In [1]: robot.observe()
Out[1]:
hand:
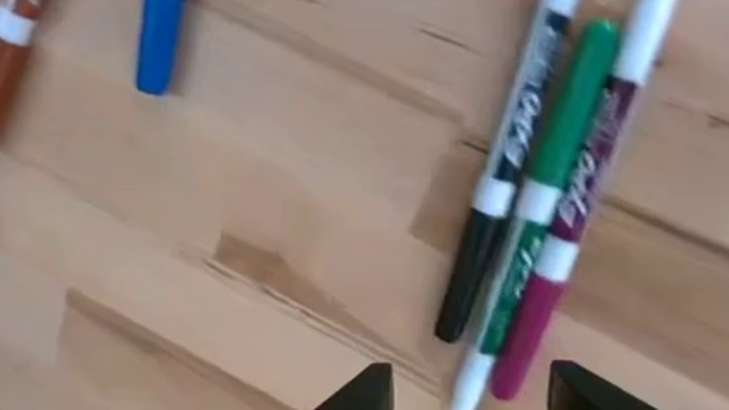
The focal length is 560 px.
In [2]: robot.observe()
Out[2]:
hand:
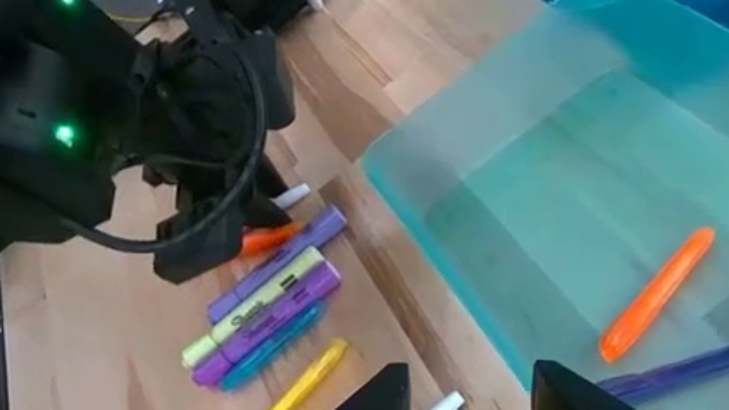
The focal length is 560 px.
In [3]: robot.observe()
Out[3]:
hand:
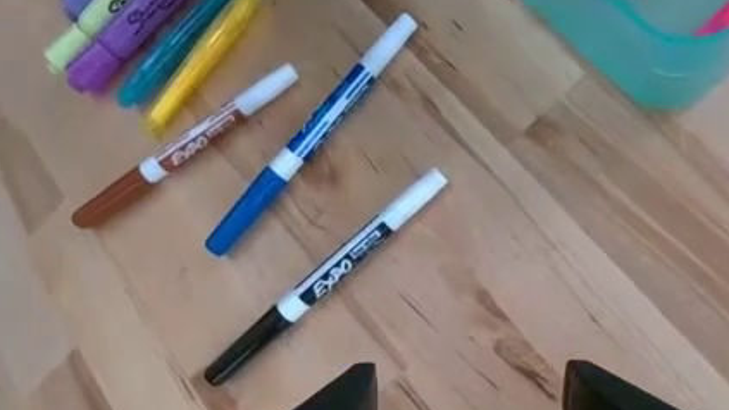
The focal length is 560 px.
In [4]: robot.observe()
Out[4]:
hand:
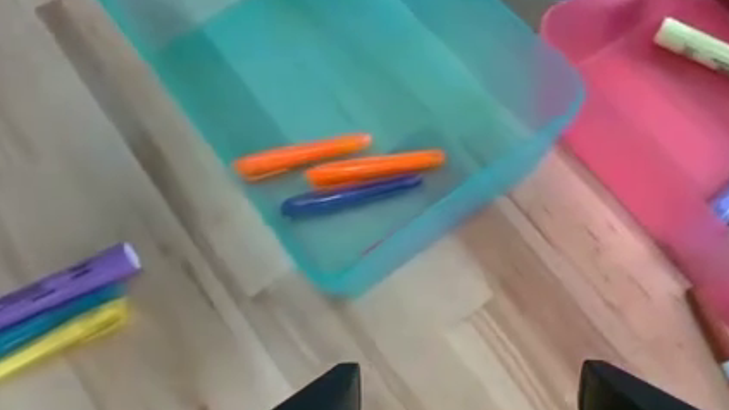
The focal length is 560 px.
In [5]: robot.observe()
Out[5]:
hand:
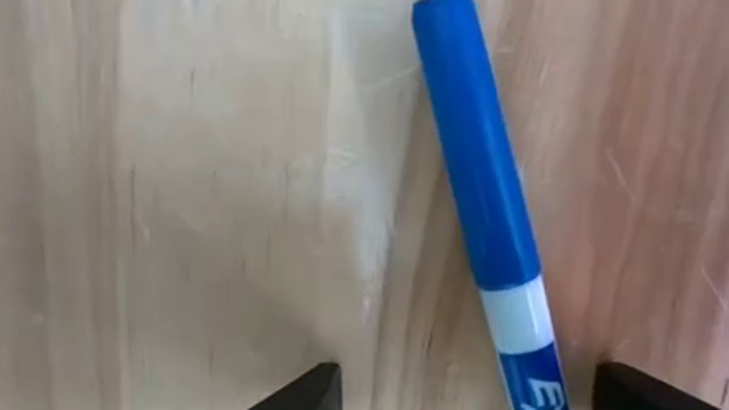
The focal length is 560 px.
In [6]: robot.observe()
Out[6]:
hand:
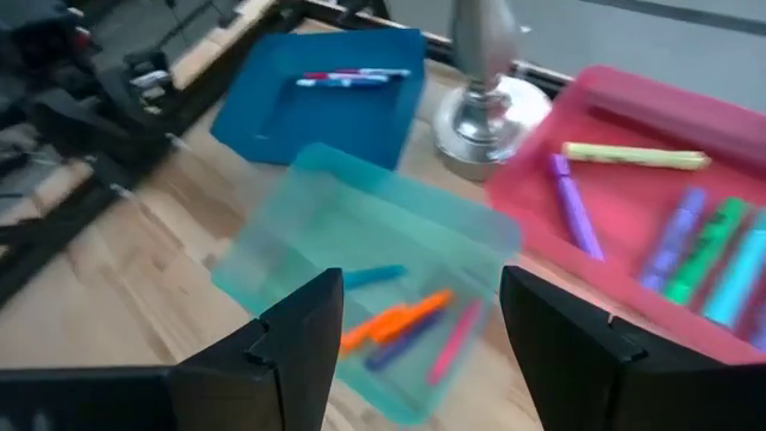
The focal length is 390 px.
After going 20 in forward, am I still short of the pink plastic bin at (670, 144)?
No.
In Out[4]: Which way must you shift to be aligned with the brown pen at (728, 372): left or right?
Right.
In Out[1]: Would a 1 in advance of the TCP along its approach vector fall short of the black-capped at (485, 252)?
Yes.
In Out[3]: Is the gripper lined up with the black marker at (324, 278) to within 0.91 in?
No.
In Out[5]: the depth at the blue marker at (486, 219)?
3.2 in.
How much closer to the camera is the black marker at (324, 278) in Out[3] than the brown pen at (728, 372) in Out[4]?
3.2 in.
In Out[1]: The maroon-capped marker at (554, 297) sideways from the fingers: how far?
Right 1.2 in.
